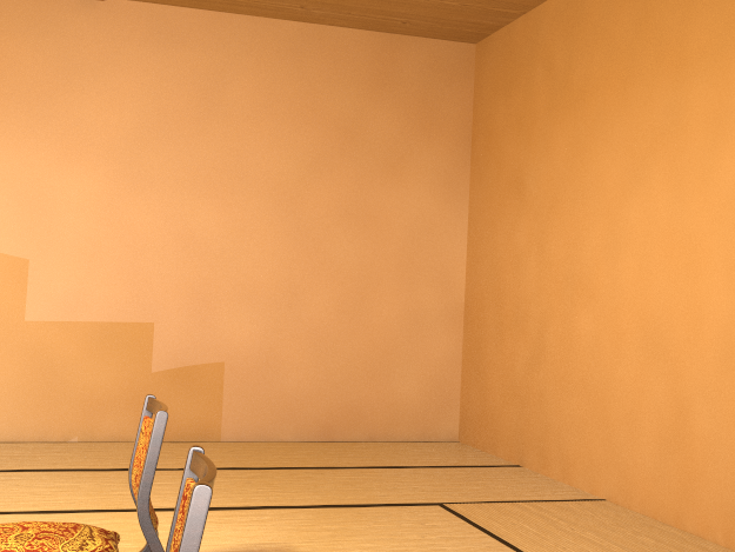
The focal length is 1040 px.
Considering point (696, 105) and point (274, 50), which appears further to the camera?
point (274, 50)

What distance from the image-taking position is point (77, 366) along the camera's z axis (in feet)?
19.6

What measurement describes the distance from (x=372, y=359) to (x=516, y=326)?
3.46ft

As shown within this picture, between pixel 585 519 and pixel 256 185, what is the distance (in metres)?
2.97

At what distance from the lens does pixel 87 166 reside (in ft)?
19.7

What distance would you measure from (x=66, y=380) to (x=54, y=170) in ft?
3.86

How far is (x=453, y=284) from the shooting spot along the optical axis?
657 centimetres

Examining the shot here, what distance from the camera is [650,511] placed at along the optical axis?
14.1ft

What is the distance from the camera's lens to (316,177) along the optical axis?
634 centimetres

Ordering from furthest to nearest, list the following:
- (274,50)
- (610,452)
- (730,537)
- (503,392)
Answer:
(274,50) → (503,392) → (610,452) → (730,537)

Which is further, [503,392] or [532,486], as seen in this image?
[503,392]

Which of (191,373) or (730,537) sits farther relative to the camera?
(191,373)

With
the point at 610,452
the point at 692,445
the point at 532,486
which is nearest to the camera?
the point at 692,445

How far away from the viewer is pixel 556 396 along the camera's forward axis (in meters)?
5.24

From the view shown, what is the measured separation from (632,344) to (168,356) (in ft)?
9.16

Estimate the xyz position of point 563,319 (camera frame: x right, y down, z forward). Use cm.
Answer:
(99, 22, 521)

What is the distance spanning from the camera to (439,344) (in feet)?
21.5

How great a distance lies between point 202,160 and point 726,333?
3.36m

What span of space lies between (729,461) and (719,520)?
0.24 m

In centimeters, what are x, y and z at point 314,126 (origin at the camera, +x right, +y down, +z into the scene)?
(-31, -89, 634)

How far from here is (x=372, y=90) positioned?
644cm

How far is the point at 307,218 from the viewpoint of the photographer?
20.8ft

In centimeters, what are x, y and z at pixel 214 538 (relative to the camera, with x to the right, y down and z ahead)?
(-54, 93, 367)
